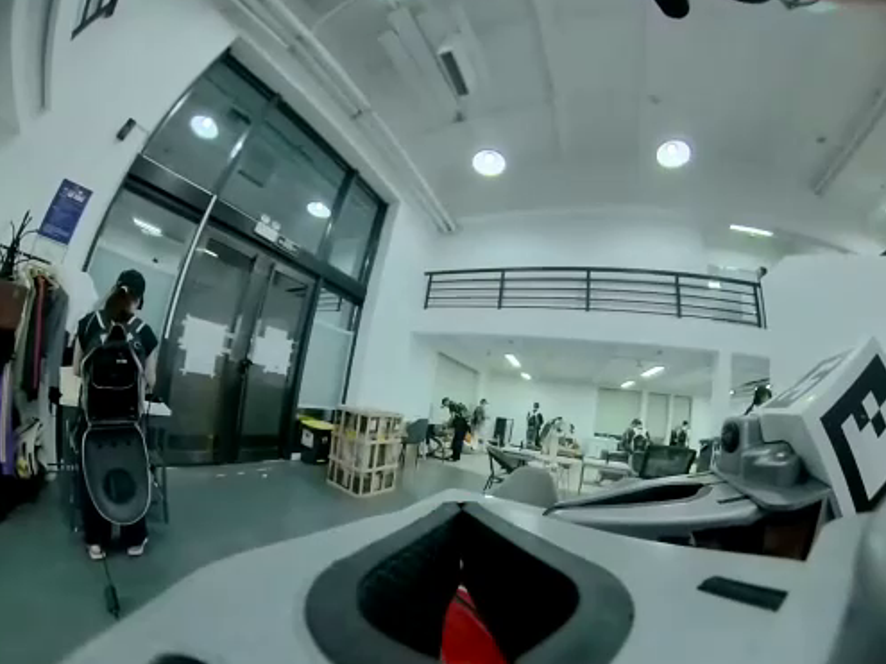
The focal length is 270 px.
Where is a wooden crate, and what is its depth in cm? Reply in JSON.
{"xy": [364, 450], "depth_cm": 249.6}
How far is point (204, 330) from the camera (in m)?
2.07
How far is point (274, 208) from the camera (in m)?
2.50
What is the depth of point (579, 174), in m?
3.47
